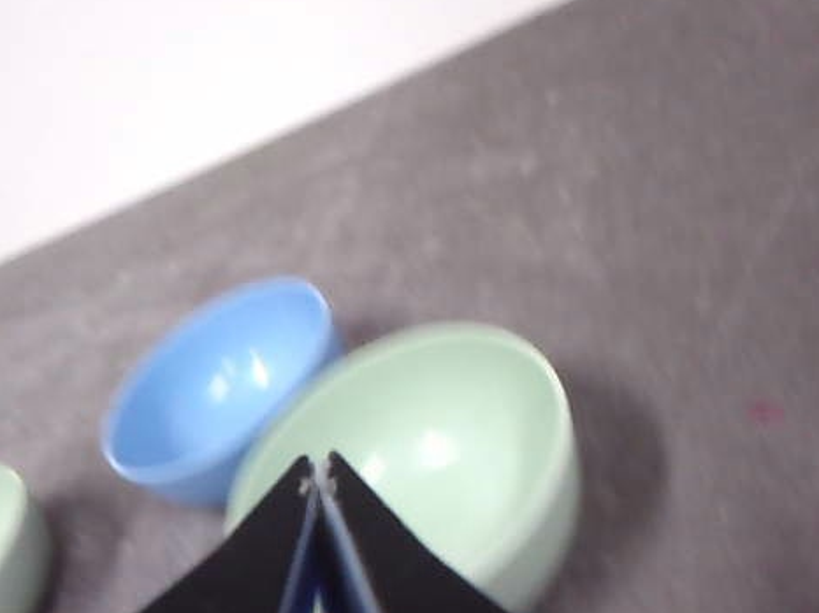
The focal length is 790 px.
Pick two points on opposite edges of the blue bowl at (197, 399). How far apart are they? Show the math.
True span ≈ 13.0 cm
Edge pixels: (141, 484), (300, 280)
Span in pixels = √((300 - 141)² + (484 - 280)²) = 259 px
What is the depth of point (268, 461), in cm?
33.8
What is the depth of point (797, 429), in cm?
27.8
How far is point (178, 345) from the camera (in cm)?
46.0
